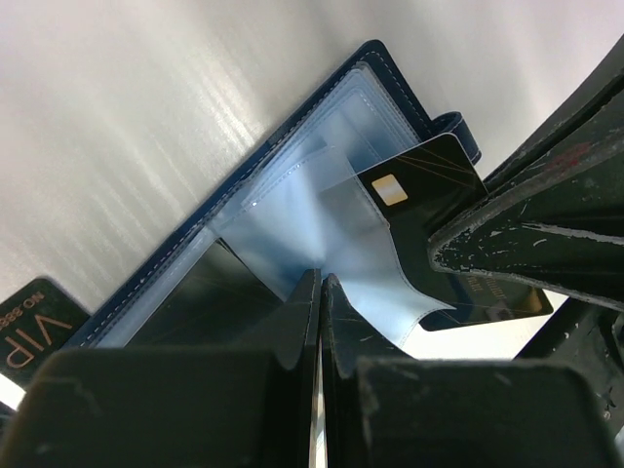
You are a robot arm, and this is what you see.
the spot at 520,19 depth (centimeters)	17.7
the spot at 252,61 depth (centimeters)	12.9
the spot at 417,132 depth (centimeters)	15.4
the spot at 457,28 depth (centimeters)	16.3
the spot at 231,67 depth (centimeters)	12.6
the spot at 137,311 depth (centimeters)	12.4
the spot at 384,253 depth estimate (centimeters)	14.9
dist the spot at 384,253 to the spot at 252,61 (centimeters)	8.4
